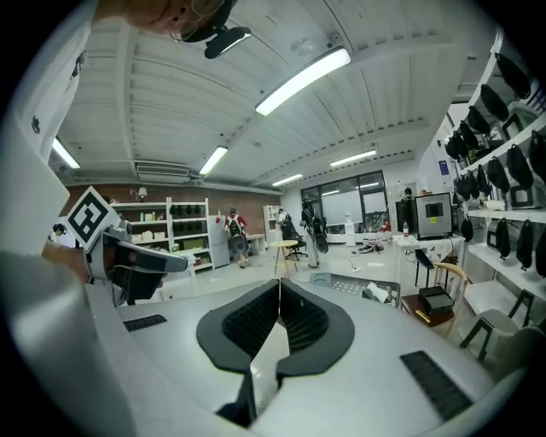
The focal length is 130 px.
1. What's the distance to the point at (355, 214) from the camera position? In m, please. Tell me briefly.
4.38 meters from the camera.
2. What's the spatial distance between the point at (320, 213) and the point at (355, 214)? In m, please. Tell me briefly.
About 1.44 meters, straight-line.
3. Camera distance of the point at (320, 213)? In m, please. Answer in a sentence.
The point at (320, 213) sits about 5.33 meters away.
